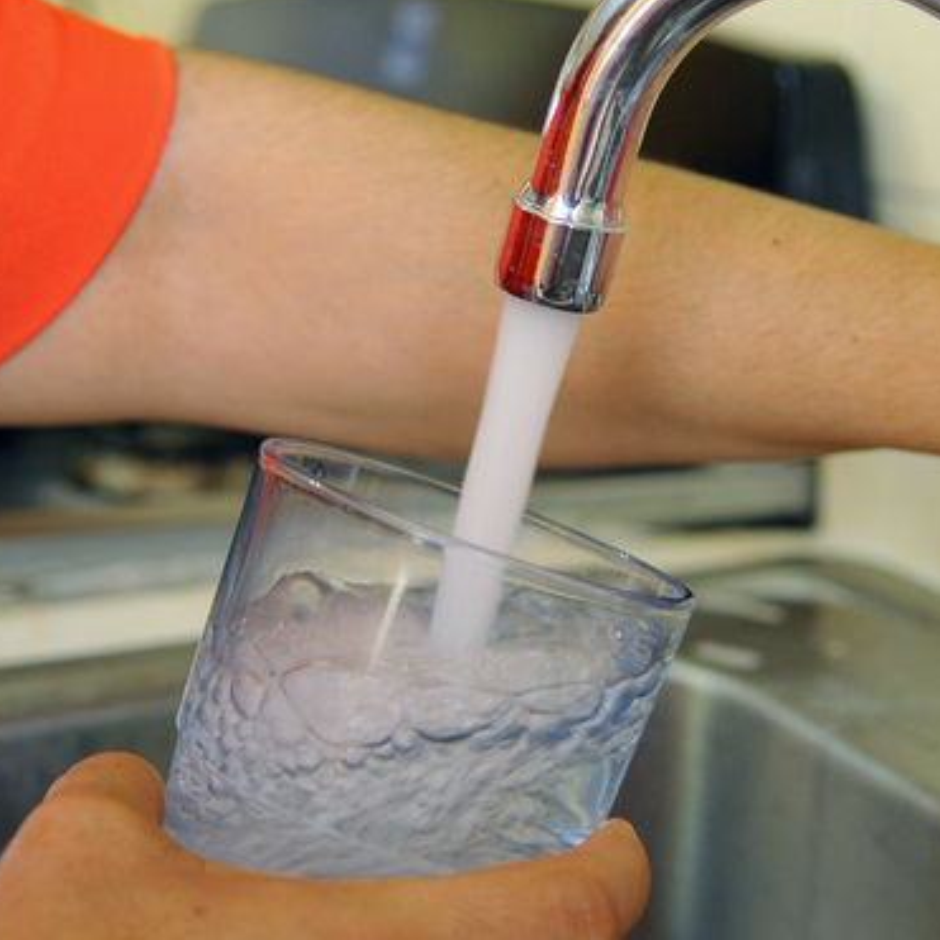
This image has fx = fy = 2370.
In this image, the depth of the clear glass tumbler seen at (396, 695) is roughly 16 inches.
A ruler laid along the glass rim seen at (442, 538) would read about 3 inches.
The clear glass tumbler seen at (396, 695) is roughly 3 inches across.
